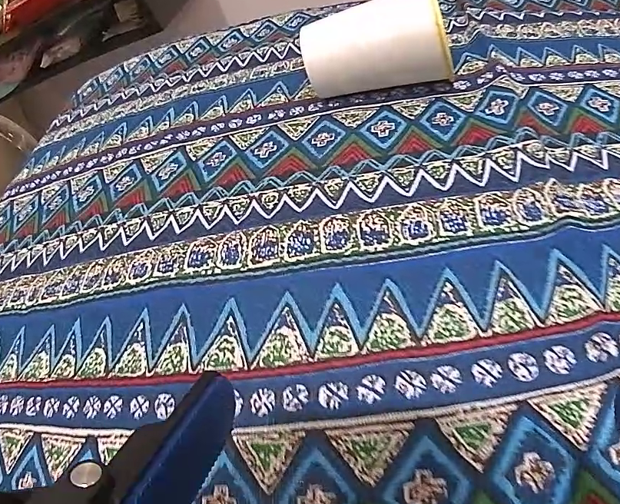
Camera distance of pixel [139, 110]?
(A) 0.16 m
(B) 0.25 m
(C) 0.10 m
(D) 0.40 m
D
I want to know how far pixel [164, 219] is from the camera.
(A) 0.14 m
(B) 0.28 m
B
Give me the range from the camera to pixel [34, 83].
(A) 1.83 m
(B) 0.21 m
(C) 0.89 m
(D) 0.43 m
C
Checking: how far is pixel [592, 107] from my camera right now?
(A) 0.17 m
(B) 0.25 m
B
